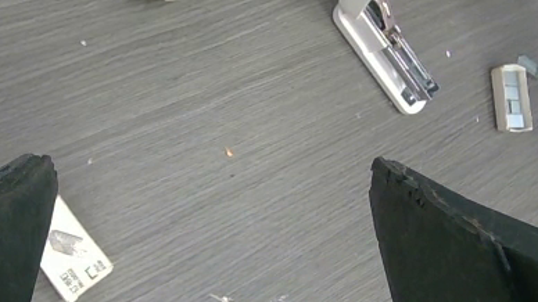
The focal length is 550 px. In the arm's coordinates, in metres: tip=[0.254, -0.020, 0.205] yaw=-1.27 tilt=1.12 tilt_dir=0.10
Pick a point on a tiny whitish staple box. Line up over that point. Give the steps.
Tiny whitish staple box: at (75, 262)
Spot straight below the gripper: (88, 192)
Offset right in the picture ≈ -0.008 m
Offset up in the picture ≈ -0.039 m
Picture right, in the arm's axes = (cos(yaw), sin(yaw)) = (cos(-1.27), sin(-1.27)) = (0.296, -0.955)
Picture up, in the arm's axes = (-sin(yaw), cos(yaw)) = (0.955, 0.296)
Move = offset right × picture right + offset up × picture up = -0.008 × (0.296, -0.955) + (-0.039) × (0.955, 0.296) = (-0.040, -0.004) m
Target = tip + move = (0.254, -0.020) + (-0.040, -0.004) = (0.214, -0.024) m
Distance to move = √((-0.040)² + (-0.004)²) = 0.040 m
Lined up to begin with (within 0.02 m)? 0.040 ≥ 0.02, so no
